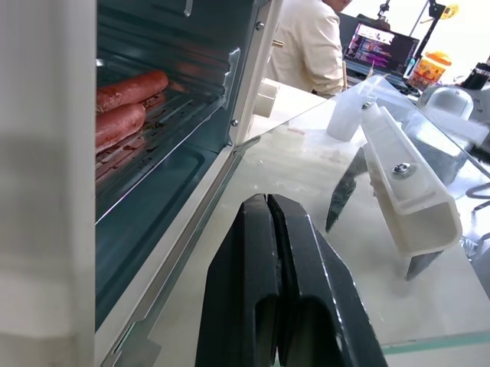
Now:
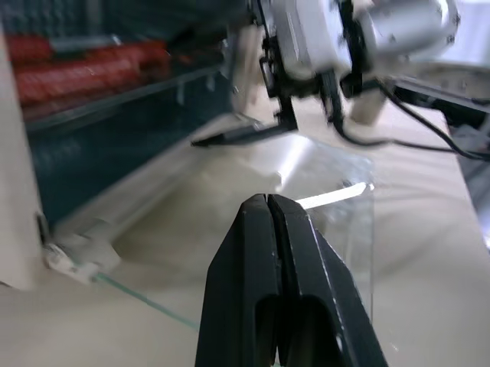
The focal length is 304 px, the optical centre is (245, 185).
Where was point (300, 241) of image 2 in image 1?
on the gripper
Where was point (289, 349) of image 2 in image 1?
on the gripper
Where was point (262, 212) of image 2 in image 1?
on the gripper
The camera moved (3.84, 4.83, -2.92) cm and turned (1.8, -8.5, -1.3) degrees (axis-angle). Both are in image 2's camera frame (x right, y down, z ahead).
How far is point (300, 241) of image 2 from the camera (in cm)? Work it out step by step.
Same point in image 1: it moves with the camera, so can't triangulate
Depth by eye: about 6.8 cm
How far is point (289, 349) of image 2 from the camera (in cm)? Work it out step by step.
Same point in image 1: it moves with the camera, so can't triangulate
Depth by eye: about 6.4 cm
